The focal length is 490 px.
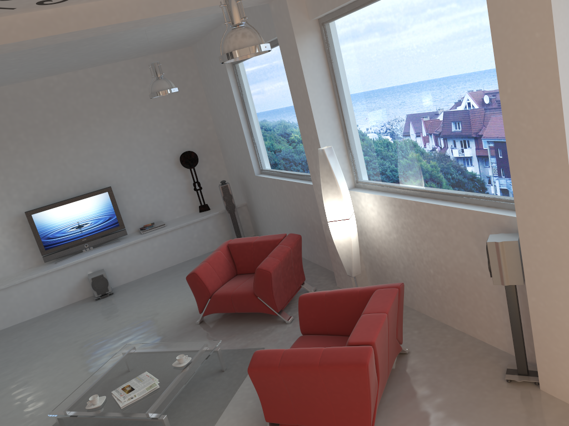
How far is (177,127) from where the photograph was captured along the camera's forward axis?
8806mm

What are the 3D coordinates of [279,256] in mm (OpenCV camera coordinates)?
(-53, 487, 5498)

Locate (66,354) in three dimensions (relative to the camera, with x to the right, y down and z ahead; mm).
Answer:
(-2669, 1735, 6045)

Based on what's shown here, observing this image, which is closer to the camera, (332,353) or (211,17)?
(332,353)

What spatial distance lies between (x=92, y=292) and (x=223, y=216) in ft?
8.16

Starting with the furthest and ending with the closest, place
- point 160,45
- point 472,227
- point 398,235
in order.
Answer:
1. point 160,45
2. point 398,235
3. point 472,227

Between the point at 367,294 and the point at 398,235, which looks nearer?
the point at 367,294

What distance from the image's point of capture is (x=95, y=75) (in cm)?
814

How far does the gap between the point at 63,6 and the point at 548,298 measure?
13.9 ft

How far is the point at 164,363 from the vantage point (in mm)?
4569

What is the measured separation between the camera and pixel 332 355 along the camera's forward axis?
323 centimetres

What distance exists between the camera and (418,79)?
13.2ft

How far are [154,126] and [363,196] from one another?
485 cm

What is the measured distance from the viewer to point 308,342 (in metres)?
4.08

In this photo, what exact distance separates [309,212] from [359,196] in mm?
1392

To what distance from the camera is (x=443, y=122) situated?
393 centimetres

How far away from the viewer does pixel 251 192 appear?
837 centimetres

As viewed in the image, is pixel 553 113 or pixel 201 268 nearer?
pixel 553 113

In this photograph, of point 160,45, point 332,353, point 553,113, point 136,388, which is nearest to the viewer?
point 553,113

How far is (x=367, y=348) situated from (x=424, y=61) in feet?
7.44

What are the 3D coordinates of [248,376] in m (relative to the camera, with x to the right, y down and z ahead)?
(-0.34, 1.51, 4.56)

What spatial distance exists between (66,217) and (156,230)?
1429 millimetres

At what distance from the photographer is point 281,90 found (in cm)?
634
